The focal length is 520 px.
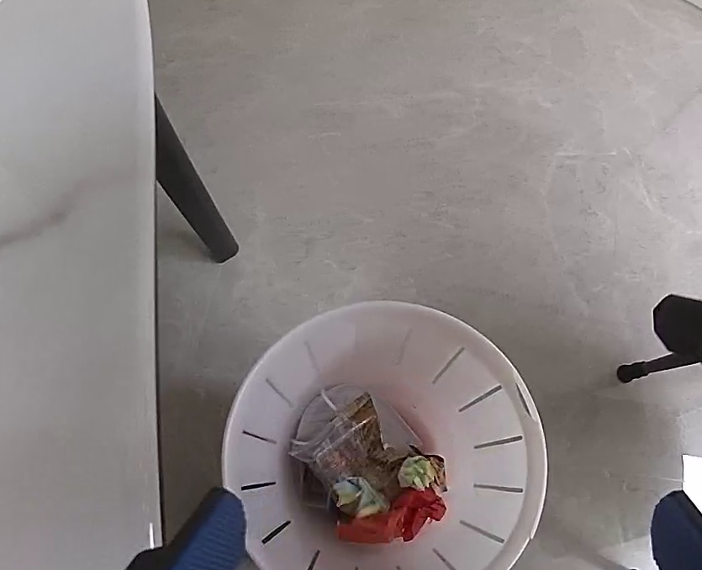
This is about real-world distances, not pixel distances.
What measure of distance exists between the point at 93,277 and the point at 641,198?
3.941 ft

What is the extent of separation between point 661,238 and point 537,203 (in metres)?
0.32

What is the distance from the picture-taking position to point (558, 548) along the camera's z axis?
809 millimetres

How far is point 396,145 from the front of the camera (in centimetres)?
107.9

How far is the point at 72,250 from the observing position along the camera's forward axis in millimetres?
176

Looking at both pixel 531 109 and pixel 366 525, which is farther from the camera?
pixel 531 109

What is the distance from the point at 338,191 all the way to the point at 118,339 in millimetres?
895

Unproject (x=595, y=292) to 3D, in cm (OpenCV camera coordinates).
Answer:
(50.2, 0.5, 98.4)

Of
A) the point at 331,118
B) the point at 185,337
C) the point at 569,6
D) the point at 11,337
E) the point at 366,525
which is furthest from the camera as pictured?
the point at 569,6

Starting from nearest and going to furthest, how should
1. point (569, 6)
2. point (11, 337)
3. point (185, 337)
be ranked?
1. point (11, 337)
2. point (185, 337)
3. point (569, 6)

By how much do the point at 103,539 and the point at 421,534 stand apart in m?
0.43

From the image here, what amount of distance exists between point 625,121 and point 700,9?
2.727ft

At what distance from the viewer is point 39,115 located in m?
0.20

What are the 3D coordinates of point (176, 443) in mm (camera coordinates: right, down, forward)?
(-323, 269, 860)

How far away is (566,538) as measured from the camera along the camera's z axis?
0.81 m

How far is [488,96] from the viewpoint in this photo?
1144 mm

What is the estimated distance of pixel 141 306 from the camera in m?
0.17

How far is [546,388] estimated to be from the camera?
912mm

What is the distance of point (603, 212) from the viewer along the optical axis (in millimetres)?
1050

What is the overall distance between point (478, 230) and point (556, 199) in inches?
8.05

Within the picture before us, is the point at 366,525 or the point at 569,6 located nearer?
the point at 366,525

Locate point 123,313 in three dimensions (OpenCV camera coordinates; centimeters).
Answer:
(-8.1, 0.7, 16.9)
